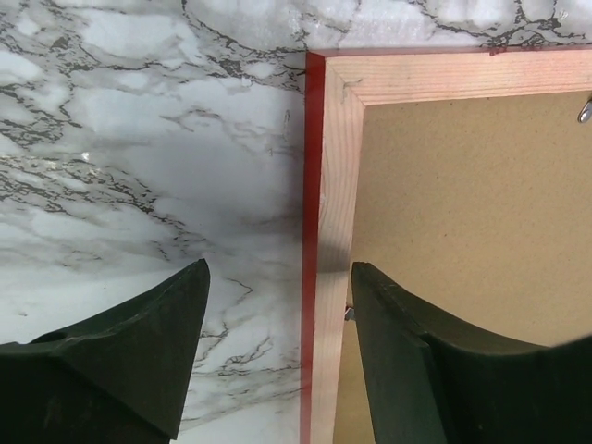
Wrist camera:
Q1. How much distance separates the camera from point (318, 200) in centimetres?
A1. 14 centimeters

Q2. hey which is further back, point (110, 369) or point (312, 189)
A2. point (312, 189)

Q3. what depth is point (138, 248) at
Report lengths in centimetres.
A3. 14 centimeters

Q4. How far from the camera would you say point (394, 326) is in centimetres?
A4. 9 centimeters

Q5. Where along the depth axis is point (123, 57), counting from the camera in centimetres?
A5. 11 centimeters

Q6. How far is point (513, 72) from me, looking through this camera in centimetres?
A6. 13 centimeters

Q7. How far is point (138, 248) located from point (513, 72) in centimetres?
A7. 16 centimeters

